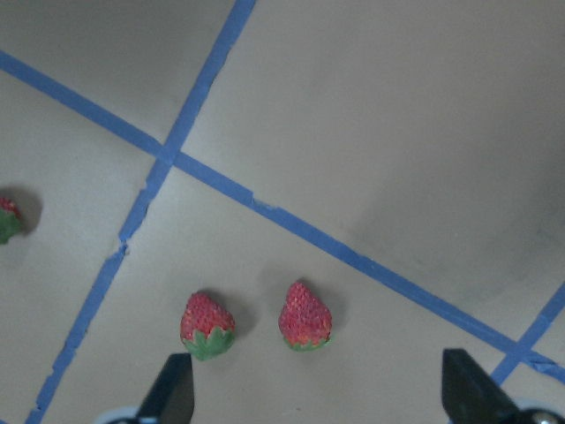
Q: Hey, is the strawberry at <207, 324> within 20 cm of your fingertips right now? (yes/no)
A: yes
